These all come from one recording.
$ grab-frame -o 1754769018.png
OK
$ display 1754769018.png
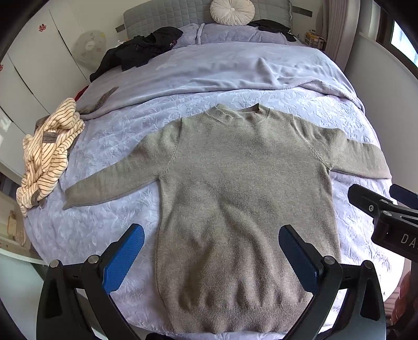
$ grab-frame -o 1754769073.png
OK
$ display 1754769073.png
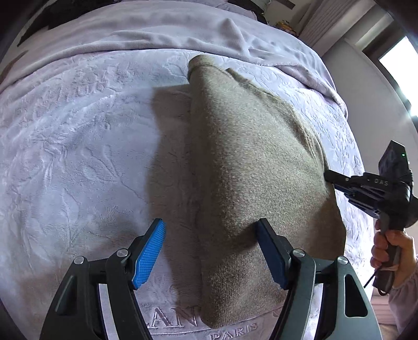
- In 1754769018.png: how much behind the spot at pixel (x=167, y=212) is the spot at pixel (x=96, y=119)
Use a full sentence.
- Measured from the camera, the spot at pixel (x=96, y=119) sits behind the spot at pixel (x=167, y=212) by 23.6 centimeters.
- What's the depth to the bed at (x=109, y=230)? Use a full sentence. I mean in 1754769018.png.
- In camera coordinates, the bed at (x=109, y=230) has a depth of 34.4 centimeters.
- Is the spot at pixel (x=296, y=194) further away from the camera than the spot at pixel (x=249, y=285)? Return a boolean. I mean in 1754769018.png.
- true
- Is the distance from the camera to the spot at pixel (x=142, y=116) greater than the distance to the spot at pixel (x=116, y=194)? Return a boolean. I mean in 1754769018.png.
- true
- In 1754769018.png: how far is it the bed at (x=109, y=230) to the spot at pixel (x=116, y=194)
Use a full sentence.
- The estimated distance from the spot at pixel (x=116, y=194) to the bed at (x=109, y=230) is 10.1 centimeters.
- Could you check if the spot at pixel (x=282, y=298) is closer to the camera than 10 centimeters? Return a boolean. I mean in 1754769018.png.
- false
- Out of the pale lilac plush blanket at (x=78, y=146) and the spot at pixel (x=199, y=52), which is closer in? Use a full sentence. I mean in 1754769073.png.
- Between the spot at pixel (x=199, y=52) and the pale lilac plush blanket at (x=78, y=146), the nearer to the camera turns out to be the pale lilac plush blanket at (x=78, y=146).
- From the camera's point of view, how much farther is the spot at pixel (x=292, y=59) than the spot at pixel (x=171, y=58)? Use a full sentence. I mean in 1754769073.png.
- The extra depth of the spot at pixel (x=292, y=59) over the spot at pixel (x=171, y=58) is 14.1 centimeters.
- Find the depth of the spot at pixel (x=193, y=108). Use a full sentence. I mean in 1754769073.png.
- The camera is separated from the spot at pixel (x=193, y=108) by 16.0 centimeters.
